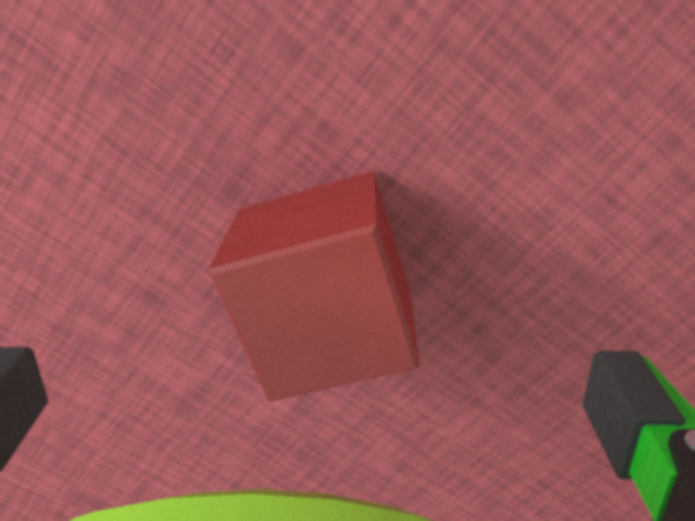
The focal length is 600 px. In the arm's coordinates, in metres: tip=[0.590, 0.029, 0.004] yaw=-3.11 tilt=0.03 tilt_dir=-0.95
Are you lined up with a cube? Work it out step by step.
Cube: pixel (318, 289)
Going straight down, the gripper lands at: (324, 293)
Gap right in the image: about -0.002 m
Gap up in the image: about 0.001 m
Image right, in the arm's axes = (cos(yaw), sin(yaw)) = (cos(-3.11), sin(-3.11)) = (-1.000, -0.032)
Image up, in the arm's axes = (-sin(yaw), cos(yaw)) = (0.032, -1.000)
Move = gap right * image right + gap up * image up = -0.002 * (-1.000, -0.032) + 0.001 * (0.032, -1.000) = (0.002, -0.001) m
Goal = tip + move = (0.590, 0.029) + (0.002, -0.001) = (0.592, 0.028) m
Length of the move = sqrt(0.002^2 + (-0.001)^2) = 0.002 m
Lined up (within 0.02 m)? 0.002 < 0.02, so yes
